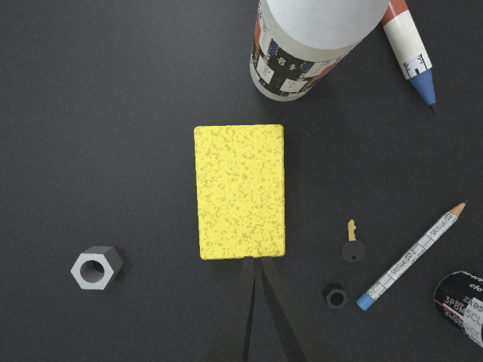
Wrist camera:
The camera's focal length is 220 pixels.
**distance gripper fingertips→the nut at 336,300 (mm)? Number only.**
112

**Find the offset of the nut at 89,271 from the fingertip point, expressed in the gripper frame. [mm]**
left: 150, down: 23, forward: 39

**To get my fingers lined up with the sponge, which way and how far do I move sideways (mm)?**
left: 12

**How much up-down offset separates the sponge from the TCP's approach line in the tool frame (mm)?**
up: 53

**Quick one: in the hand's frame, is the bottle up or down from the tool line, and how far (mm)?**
up: 130

